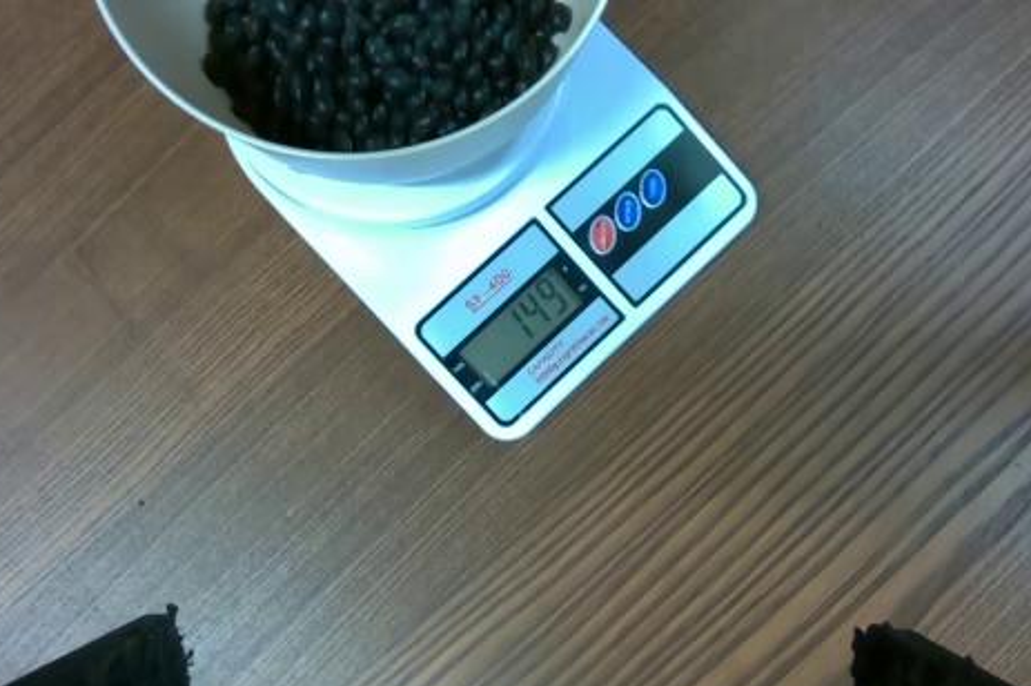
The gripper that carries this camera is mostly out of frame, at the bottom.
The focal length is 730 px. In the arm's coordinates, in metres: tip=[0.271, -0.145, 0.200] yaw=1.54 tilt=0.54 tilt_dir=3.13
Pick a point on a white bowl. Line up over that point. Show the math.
White bowl: at (168, 41)
Spot straight below the gripper: (540, 526)
Error right in the image ≈ -0.126 m
Error up in the image ≈ 0.165 m
Image right, in the arm's axes = (cos(yaw), sin(yaw)) = (cos(1.54), sin(1.54)) = (0.031, 1.000)
Image up, in the arm's axes = (-sin(yaw), cos(yaw)) = (-1.000, 0.031)
Move = error right · image right + error up · image up = -0.126 · (0.031, 1.000) + 0.165 · (-1.000, 0.031) = (-0.169, -0.121) m
Target = tip + move = (0.271, -0.145) + (-0.169, -0.121) = (0.102, -0.266) m
Distance to move = √((-0.169)² + (-0.121)²) = 0.208 m
Lined up before the move (within 0.02 m)? 0.208 ≥ 0.02, so no
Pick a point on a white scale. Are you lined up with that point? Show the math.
White scale: at (515, 263)
Spot straight below the gripper: (540, 526)
Error right in the image ≈ -0.011 m
Error up in the image ≈ 0.106 m
Image right, in the arm's axes = (cos(yaw), sin(yaw)) = (cos(1.54), sin(1.54)) = (0.031, 1.000)
Image up, in the arm's axes = (-sin(yaw), cos(yaw)) = (-1.000, 0.031)
Move = error right · image right + error up · image up = -0.011 · (0.031, 1.000) + 0.106 · (-1.000, 0.031) = (-0.106, -0.008) m
Target = tip + move = (0.271, -0.145) + (-0.106, -0.008) = (0.165, -0.153) m
Distance to move = √((-0.106)² + (-0.008)²) = 0.106 m
Lined up (within 0.02 m)? 0.106 ≥ 0.02, so no
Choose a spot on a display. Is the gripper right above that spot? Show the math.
Display: at (544, 304)
Spot straight below the gripper: (540, 526)
Error right in the image ≈ 0.000 m
Error up in the image ≈ 0.090 m
Image right, in the arm's axes = (cos(yaw), sin(yaw)) = (cos(1.54), sin(1.54)) = (0.031, 1.000)
Image up, in the arm's axes = (-sin(yaw), cos(yaw)) = (-1.000, 0.031)
Move = error right · image right + error up · image up = 0.000 · (0.031, 1.000) + 0.090 · (-1.000, 0.031) = (-0.090, 0.003) m
Target = tip + move = (0.271, -0.145) + (-0.090, 0.003) = (0.181, -0.142) m
Distance to move = √((-0.090)² + 0.003²) = 0.090 m
Lined up (within 0.02 m)? 0.090 ≥ 0.02, so no
